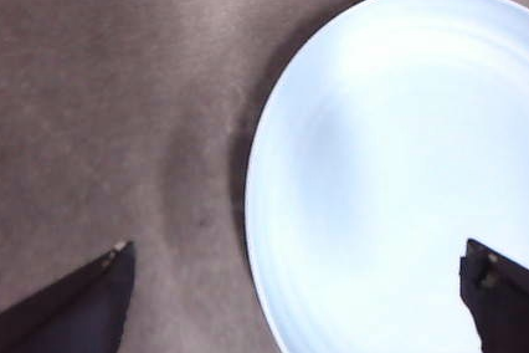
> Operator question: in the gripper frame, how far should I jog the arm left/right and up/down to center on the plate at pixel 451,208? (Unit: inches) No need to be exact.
right by 3 in, then down by 2 in
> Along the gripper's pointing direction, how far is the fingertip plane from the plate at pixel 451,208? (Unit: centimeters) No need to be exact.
12 cm
